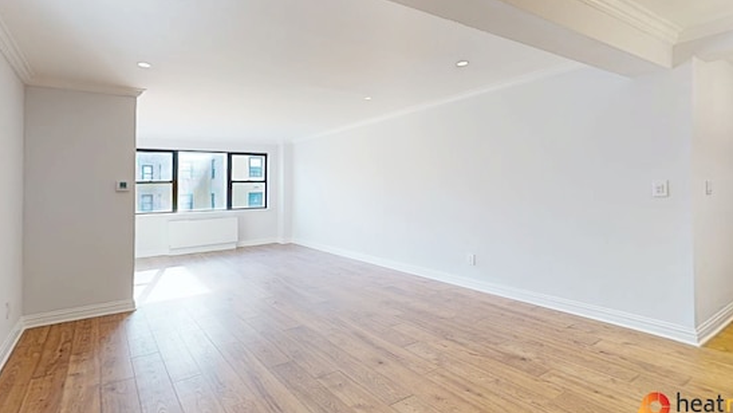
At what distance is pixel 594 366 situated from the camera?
2.50 meters

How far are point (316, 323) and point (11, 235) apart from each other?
2.48 m

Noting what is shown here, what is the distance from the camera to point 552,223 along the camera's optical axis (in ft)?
12.0

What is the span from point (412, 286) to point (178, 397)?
2.87 m

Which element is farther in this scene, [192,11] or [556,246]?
[556,246]

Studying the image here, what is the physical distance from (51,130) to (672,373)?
5221 mm

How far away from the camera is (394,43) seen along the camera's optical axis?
2821mm

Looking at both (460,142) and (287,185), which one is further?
(287,185)

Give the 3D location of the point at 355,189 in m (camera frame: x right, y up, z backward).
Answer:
(-0.17, 0.28, -6.41)

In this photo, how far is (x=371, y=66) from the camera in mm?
3333

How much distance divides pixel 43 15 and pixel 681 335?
482 cm

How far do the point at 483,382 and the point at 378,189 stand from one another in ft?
12.6

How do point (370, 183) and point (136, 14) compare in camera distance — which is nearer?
point (136, 14)

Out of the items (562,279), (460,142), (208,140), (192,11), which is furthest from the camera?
(208,140)

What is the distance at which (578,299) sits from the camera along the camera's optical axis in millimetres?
3489

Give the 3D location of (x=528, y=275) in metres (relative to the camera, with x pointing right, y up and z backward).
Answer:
(1.64, -0.69, -3.86)

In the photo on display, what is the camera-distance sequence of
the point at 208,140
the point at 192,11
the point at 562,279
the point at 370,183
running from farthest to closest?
the point at 208,140
the point at 370,183
the point at 562,279
the point at 192,11

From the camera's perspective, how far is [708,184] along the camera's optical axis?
118 inches

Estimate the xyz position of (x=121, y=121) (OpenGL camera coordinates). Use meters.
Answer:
(-2.45, 0.85, -3.87)

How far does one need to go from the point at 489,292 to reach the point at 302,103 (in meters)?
3.12

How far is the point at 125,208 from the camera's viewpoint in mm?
3903

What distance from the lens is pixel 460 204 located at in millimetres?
4530

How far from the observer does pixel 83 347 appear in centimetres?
297
